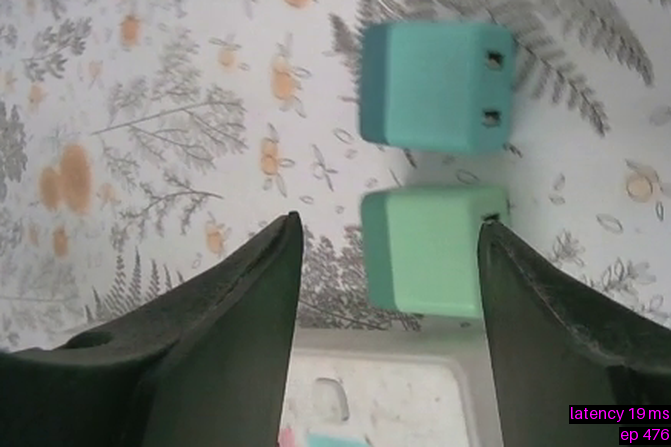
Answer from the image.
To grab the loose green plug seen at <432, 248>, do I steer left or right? For the loose green plug seen at <432, 248>, it's right.
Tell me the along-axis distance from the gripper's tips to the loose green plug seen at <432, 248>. The loose green plug seen at <432, 248>: 1.9 cm.
